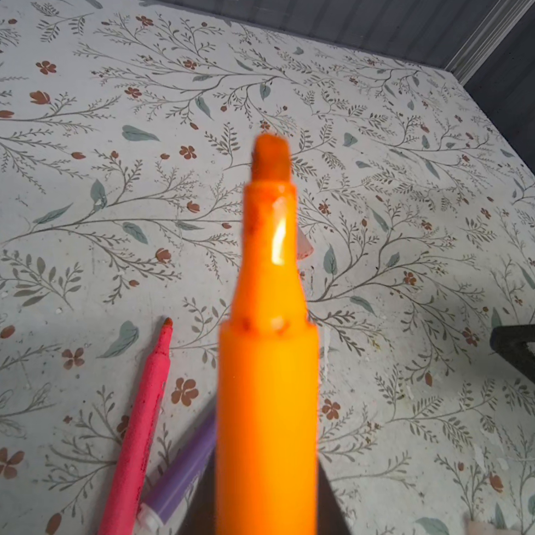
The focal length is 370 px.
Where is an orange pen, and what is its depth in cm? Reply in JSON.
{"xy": [269, 336], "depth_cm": 5.0}
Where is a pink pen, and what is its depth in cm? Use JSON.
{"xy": [123, 500], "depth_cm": 18.0}
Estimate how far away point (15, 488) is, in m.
0.18
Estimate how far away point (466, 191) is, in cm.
50.1
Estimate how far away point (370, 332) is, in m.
0.31
